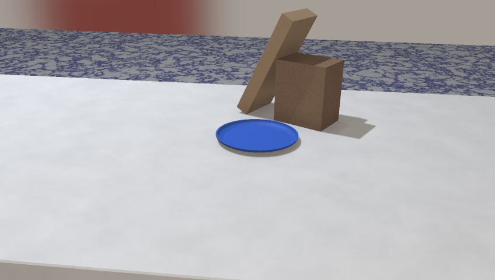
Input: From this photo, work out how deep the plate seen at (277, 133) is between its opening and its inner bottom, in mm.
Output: 8
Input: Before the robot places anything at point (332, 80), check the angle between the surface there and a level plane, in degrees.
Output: 90
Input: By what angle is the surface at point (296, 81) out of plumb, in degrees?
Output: 0
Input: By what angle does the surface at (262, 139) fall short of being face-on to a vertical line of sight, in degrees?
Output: 0
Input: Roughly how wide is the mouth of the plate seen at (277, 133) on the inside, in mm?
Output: 147
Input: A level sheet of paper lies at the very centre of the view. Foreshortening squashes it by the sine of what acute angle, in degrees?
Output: 23
